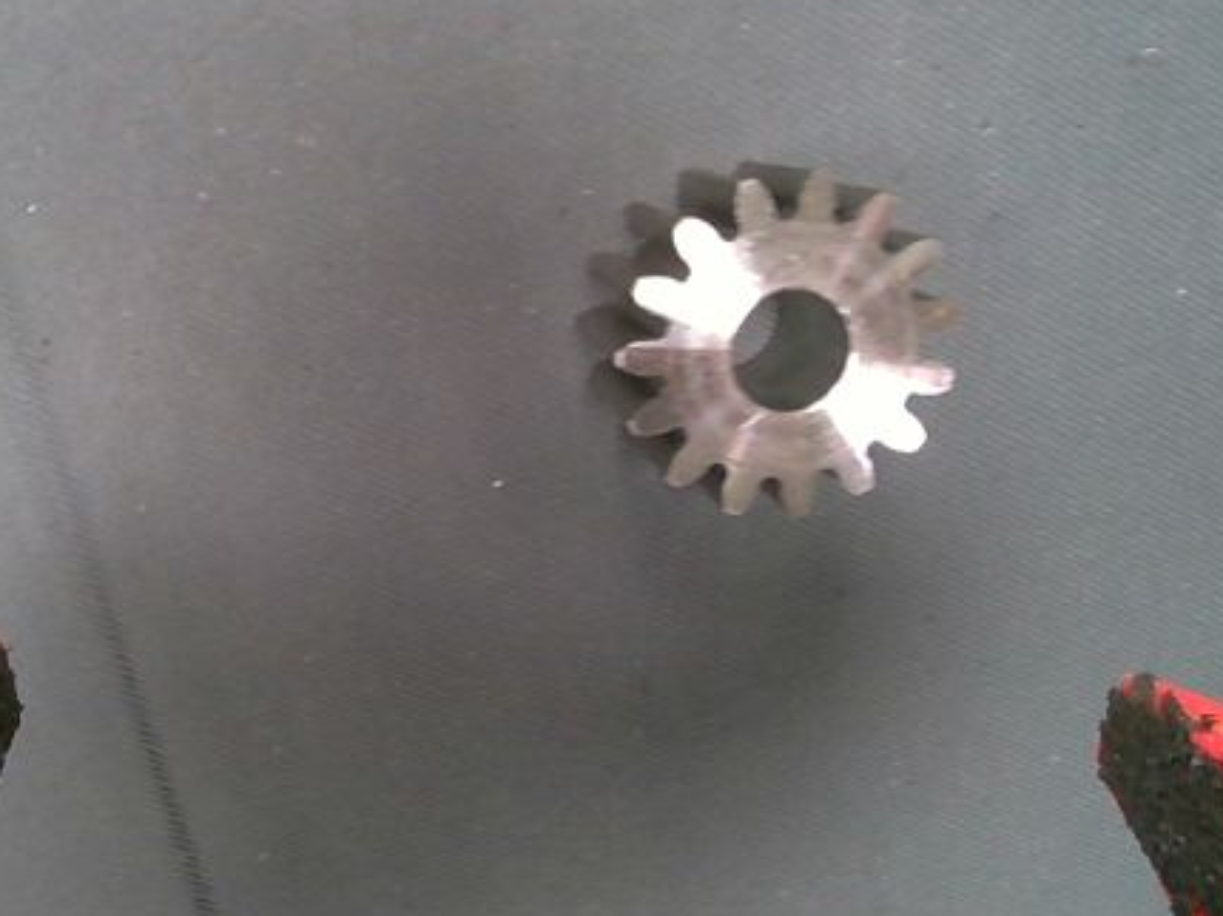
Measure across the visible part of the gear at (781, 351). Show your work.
Actual span ≈ 4.6 cm
Edge pixels: (769, 192), (795, 513)
Apparent span = sqrt((795 - 769)^2 + (513 - 192)^2) = 322 px
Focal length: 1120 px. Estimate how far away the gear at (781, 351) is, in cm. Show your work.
Depth = focal length * actual span / apparent span = 1120 * 4.6 / 322 = 16.0 cm
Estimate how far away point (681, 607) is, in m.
0.172
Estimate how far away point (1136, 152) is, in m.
0.160
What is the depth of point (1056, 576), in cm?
17.8
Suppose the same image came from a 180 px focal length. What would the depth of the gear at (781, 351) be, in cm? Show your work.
Depth = focal length * actual span / apparent span = 180 * 4.6 / 322 = 2.6 cm
